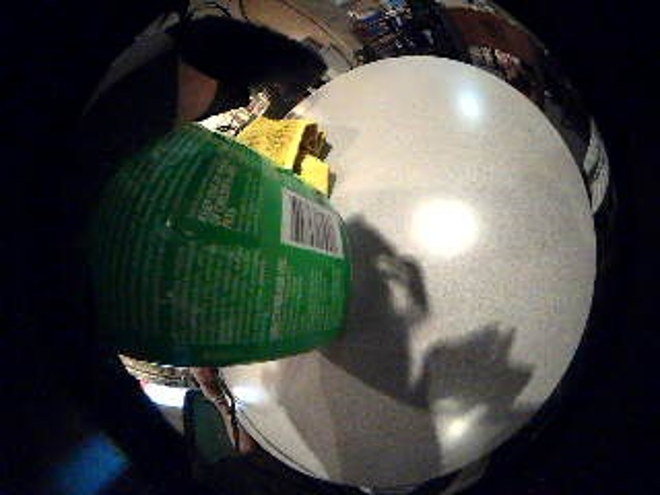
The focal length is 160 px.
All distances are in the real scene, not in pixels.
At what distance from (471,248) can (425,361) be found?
6.8 cm

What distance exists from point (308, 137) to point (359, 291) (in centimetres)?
20.2

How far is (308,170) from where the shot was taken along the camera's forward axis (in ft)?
0.578

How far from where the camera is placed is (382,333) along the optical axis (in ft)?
0.294

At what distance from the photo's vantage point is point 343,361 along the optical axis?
0.099 metres

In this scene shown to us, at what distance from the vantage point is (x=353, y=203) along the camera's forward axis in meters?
0.140

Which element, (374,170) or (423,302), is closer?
(423,302)

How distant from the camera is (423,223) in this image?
93mm

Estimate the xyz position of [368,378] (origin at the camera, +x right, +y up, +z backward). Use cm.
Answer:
(2.2, -9.5, -8.3)

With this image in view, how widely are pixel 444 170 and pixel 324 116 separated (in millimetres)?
256

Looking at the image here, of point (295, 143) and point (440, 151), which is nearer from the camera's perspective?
point (440, 151)

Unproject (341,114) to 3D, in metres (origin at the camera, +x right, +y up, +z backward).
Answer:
(0.009, 0.196, -0.213)

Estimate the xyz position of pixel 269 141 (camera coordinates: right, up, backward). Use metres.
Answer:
(-0.093, 0.135, -0.191)

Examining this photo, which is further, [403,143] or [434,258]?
[403,143]

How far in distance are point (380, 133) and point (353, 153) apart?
0.037 metres

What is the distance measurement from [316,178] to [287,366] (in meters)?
0.206

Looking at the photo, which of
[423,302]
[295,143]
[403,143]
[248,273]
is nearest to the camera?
[248,273]

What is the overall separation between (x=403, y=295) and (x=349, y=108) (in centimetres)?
26.5

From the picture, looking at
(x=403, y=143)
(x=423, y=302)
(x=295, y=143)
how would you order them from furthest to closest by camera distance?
(x=295, y=143), (x=403, y=143), (x=423, y=302)

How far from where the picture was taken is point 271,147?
191 millimetres

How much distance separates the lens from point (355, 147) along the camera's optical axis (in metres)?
0.163

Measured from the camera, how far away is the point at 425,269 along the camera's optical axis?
0.085 metres

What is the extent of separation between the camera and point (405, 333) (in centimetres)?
8.1
